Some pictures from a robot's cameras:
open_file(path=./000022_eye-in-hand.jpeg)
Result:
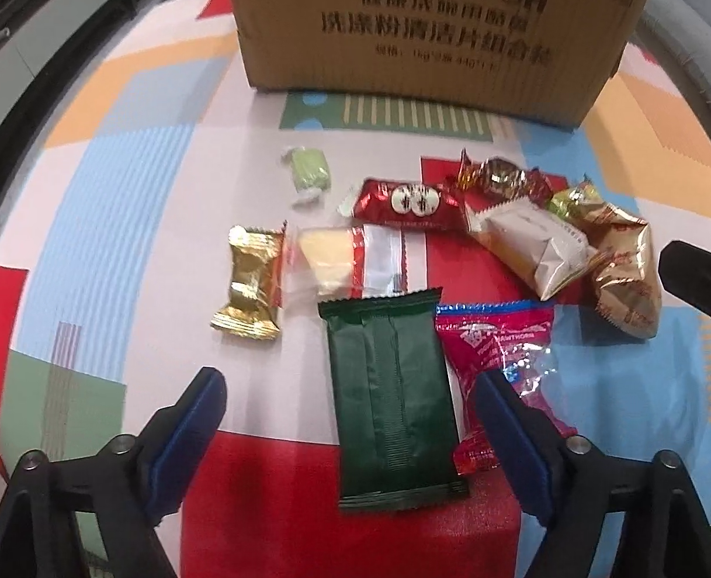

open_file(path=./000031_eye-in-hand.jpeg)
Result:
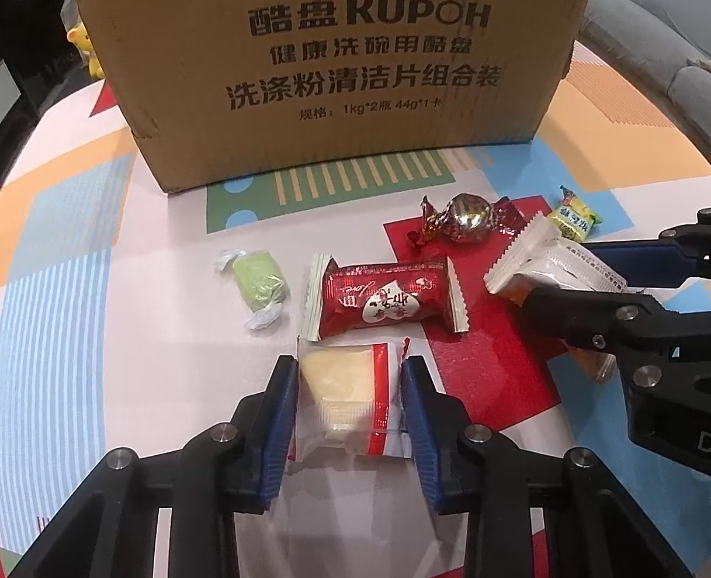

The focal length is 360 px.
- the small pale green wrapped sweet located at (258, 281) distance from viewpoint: 14.3 centimetres
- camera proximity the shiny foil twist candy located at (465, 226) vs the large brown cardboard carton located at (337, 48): The large brown cardboard carton
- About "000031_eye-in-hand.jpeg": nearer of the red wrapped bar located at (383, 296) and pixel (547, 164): The red wrapped bar located at (383, 296)
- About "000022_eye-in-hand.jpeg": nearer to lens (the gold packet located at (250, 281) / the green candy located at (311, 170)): The gold packet
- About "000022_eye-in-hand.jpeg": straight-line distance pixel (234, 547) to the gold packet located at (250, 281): 12.1 centimetres
